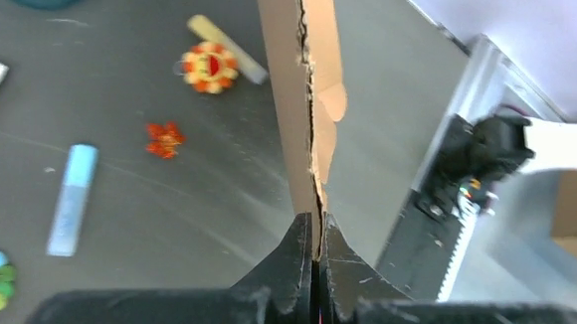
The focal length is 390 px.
> How far from the camera would you say the light blue marker is? Tell me briefly.
Measured from the camera, the light blue marker is 42.2 centimetres away.
> how long is the light blue marker actually, not in the image
Tell me briefly.
The true length of the light blue marker, not its pixel size, is 12.0 centimetres.
